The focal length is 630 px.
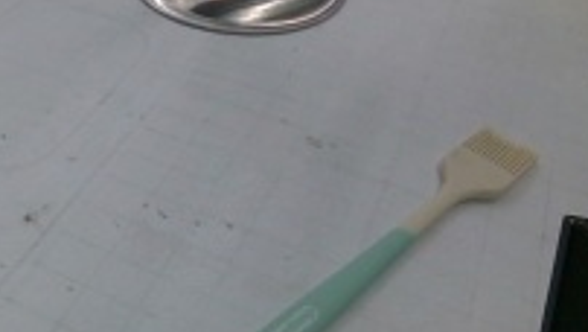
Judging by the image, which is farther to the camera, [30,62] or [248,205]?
[30,62]

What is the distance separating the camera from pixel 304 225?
11.29 inches

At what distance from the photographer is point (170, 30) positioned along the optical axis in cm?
38.6

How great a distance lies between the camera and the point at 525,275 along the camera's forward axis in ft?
0.944

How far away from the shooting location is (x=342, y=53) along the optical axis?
39.4 cm

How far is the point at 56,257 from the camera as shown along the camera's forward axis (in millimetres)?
250

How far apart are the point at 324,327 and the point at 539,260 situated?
107mm

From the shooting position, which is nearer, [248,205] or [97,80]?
[248,205]

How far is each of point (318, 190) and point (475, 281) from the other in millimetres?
78

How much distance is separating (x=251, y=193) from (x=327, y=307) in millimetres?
70

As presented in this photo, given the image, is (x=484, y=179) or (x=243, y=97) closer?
(x=484, y=179)

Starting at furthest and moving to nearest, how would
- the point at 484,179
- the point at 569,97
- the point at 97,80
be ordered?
the point at 569,97 → the point at 97,80 → the point at 484,179

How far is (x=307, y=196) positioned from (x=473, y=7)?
0.225 meters

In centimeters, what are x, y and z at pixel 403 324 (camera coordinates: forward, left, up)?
(25.7, -4.2, -6.3)

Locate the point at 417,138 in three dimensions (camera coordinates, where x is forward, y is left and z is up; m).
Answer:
(0.345, -0.062, 0.014)

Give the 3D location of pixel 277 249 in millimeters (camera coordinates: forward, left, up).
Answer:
(275, 8, -36)

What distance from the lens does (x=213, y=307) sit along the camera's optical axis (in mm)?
247

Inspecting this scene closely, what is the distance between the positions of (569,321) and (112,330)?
0.181m

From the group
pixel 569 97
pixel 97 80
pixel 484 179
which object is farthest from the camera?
pixel 569 97

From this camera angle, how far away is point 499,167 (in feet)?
1.073

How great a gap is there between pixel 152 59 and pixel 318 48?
0.330 feet

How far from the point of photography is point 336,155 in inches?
12.81

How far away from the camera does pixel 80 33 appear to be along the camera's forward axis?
1.218ft
